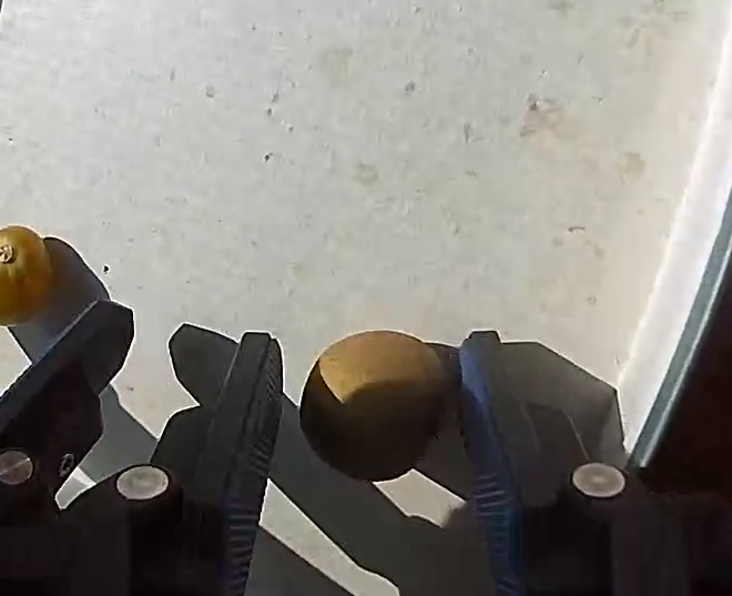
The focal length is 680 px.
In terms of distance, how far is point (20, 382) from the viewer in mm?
114

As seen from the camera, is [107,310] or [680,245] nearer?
[680,245]

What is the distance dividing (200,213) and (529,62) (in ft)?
0.241

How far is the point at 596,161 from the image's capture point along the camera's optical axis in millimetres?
115

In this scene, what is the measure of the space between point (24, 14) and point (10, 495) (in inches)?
4.81

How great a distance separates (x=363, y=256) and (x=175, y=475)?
0.062 metres

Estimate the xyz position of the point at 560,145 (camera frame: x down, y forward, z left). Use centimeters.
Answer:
(-2.6, 11.6, -3.5)

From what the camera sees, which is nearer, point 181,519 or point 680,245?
point 181,519

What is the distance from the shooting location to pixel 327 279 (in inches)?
5.30

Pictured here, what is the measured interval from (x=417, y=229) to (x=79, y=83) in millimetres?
86

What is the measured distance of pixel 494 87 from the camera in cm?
11.7

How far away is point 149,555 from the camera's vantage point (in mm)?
73

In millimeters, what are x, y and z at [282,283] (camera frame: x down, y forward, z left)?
(-3, 138, 17)

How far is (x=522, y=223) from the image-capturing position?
0.121 metres

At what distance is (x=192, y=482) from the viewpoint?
0.269 feet

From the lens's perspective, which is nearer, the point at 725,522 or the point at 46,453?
the point at 725,522

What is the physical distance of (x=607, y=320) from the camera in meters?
0.120

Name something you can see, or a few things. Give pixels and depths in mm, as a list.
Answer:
- brownish-yellow round fruit [374,403]: 117 mm
- small yellow tomato [7,274]: 143 mm
